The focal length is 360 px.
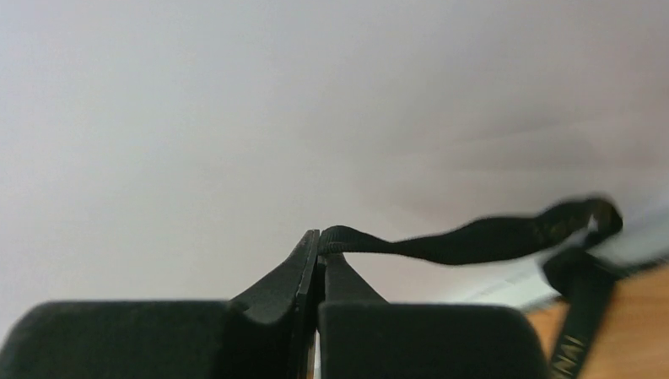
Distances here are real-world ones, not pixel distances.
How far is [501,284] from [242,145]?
224 mm

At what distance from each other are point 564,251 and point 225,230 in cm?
20.9

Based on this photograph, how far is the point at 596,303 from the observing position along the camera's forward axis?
212mm

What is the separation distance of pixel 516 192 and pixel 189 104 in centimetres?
17.6

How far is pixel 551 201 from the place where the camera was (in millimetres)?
214

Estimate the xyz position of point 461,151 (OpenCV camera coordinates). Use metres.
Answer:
(0.062, -0.018, 0.175)

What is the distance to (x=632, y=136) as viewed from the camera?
174mm

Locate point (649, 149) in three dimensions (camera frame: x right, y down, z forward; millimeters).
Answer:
(160, -20, 183)

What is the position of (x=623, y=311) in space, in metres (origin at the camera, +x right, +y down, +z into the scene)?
(0.166, 0.070, 0.205)

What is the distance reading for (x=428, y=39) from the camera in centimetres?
12.7

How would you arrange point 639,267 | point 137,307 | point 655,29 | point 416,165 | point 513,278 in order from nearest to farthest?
point 137,307 → point 655,29 → point 416,165 → point 639,267 → point 513,278

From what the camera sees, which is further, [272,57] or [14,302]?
[14,302]

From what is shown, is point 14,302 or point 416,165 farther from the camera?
point 14,302

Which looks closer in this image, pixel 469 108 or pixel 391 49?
pixel 391 49

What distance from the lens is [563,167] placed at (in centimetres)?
19.0

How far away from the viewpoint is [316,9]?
11.7 cm

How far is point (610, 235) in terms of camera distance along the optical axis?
212 mm

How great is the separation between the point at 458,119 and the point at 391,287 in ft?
0.576

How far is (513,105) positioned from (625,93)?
0.155 feet

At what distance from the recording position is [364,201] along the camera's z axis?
20.3 cm

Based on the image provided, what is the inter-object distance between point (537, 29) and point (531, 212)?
129 mm

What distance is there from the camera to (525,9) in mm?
120

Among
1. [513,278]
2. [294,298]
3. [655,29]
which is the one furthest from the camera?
[513,278]
